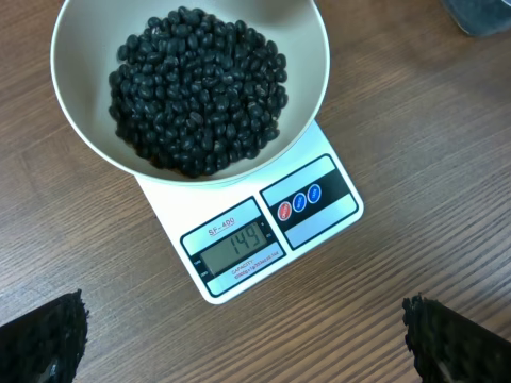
vertical TCP jog to the bowl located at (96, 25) in wrist frame ... 7.2 centimeters up
the display located at (245, 240) camera range ... 27.6 centimeters
fingertips to the bowl along approach axis ... 18.7 centimeters
